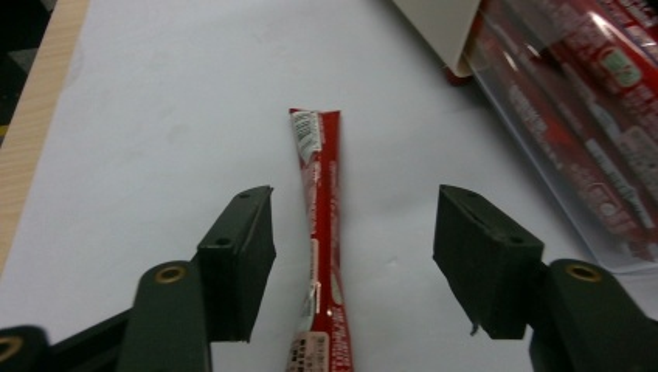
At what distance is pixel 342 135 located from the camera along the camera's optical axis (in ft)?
0.555

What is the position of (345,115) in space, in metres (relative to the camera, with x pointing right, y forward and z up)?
(0.008, 0.177, 0.037)

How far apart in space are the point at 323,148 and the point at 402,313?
7.4 centimetres

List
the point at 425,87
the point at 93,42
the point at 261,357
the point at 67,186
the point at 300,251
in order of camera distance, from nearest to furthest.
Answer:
the point at 261,357 < the point at 300,251 < the point at 67,186 < the point at 425,87 < the point at 93,42

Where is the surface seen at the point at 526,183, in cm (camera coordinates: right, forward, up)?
(8.9, 15.1, 0.1)

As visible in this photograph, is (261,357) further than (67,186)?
No

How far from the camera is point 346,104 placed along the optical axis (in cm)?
18.1

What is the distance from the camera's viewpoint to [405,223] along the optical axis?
14.1cm

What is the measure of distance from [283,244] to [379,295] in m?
0.043

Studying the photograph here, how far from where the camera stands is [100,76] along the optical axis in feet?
0.659

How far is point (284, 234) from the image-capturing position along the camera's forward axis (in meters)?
0.140

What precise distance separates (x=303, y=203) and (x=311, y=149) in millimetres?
24

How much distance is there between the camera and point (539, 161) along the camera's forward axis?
137 millimetres

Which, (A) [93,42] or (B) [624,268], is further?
(A) [93,42]

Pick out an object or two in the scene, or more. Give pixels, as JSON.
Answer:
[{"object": "clear tray", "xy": [573, 132]}, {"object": "red sachet", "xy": [320, 233]}]

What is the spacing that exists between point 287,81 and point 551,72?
128 millimetres

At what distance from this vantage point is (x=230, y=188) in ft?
0.505

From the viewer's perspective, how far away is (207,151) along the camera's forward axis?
0.545ft
